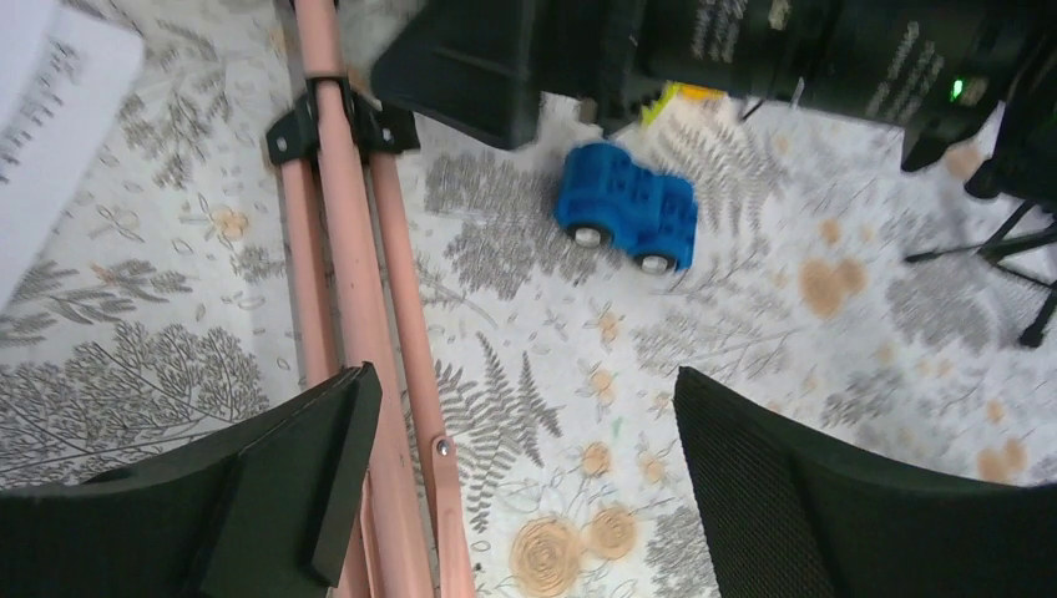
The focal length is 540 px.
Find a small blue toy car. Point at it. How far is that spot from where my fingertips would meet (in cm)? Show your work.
Where the fingertips would meet: pixel (523, 372), depth ≈ 14.9 cm
Small blue toy car: pixel (626, 206), depth ≈ 30.4 cm
Forward = object depth − fingertip depth = 30.4 − 14.9 = 15.5 cm
Right of the fingertips ≈ 5.6 cm
Down from the fingertips ≈ -7.5 cm
Total distance = √(forward² + right² + down²) = √(15.5² + 5.6² + (-7.5)²) = 18.1 cm
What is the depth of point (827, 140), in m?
0.460
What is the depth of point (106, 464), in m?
0.210
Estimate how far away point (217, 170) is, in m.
0.255
